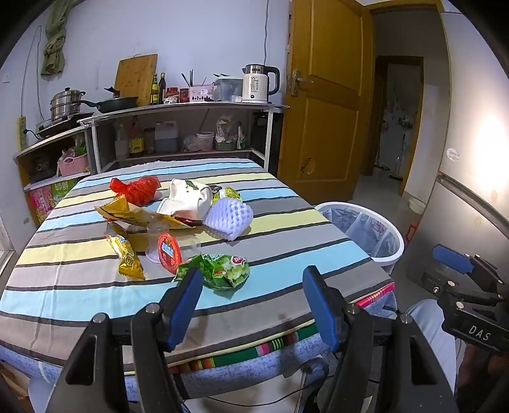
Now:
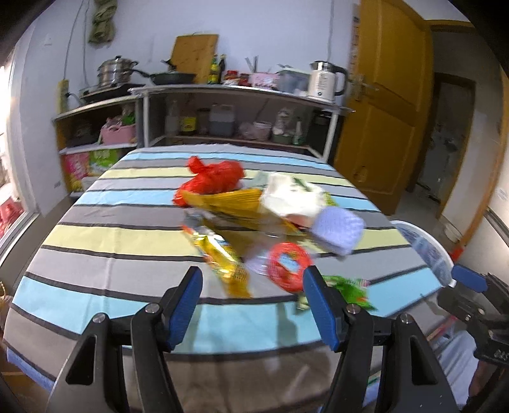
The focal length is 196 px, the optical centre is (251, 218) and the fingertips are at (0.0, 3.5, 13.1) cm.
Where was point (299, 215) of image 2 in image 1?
[185, 211]
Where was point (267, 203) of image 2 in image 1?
[165, 206]
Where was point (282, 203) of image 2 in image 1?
[179, 204]
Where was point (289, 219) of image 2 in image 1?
[176, 215]
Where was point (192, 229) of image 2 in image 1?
[110, 236]
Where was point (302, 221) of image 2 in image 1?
[188, 215]
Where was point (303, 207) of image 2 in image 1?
[190, 203]
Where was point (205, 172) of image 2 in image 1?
[125, 189]
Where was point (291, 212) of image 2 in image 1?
[179, 209]
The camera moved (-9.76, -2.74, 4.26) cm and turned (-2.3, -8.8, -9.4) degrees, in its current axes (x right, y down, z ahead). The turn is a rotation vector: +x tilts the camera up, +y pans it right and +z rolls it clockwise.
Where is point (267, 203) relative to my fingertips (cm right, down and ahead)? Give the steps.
Same point in image 1: (165, 206)
Lens distortion: too large to triangulate
Estimated depth ≈ 23.4 cm
Right of the camera = (x - centre x) × depth / focal length = (267 - 251) × 23.4 / 196 = 1.9 cm
Down from the camera = (y - centre y) × depth / focal length = (203 - 218) × 23.4 / 196 = -1.8 cm
From the fingertips = (right, down, depth) - fingertips = (1.9, -1.8, 23.4) - (0.0, 3.5, 13.1) = (1.9, -5.3, 10.3) cm
If I closed now, would that point be between the fingertips? no
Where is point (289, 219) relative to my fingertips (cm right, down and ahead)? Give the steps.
Same point in image 1: (176, 215)
Lens distortion: small
With the camera's turn undone = (176, 215) rotated by (2.3, 8.8, 9.4) degrees = (211, 198)
Parallax in x = 211 - 289 = -78 px
Pixels from centre = 211 - 251 = -40 px
Depth = (focal length × move right - pixels from centre × move ahead) / parallax = (196 × (-9.76) - (-40) × 4.26) / (-78) = (-1912.96 - (-170.4)) / (-78) = -1742.56 / (-78) = 22.3 cm
Right of the camera = (x - centre x) × depth / focal length = (289 - 251) × 22.3 / 196 = 4.3 cm
Down from the camera = (y - centre y) × depth / focal length = (219 - 218) × 22.3 / 196 = 0.1 cm
From the fingertips = (right, down, depth) - fingertips = (4.3, 0.1, 22.3) - (0.0, 3.5, 13.1) = (4.3, -3.4, 9.2) cm
If I closed now, would that point be between the fingertips? no
